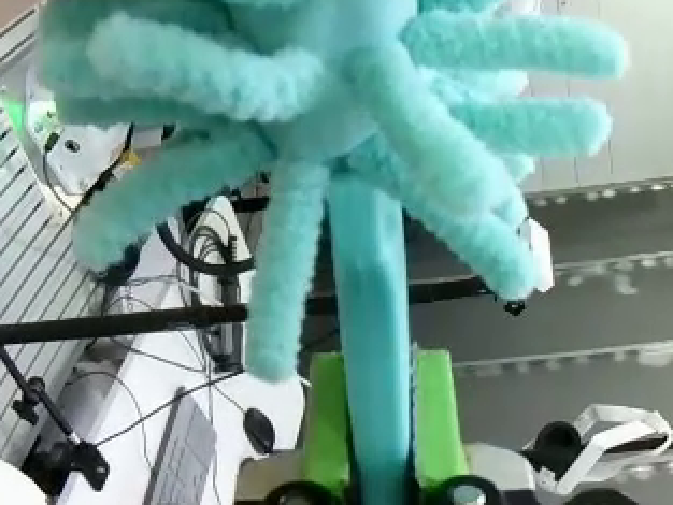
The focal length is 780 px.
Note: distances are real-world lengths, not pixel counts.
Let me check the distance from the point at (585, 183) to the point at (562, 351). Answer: 1.23 m
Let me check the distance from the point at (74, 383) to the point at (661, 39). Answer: 3.41 m
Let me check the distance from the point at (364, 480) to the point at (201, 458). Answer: 1.20 m
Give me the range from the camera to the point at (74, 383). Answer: 1.05 m
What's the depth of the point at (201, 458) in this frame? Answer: 1.26 m
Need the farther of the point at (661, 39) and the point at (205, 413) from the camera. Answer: the point at (661, 39)
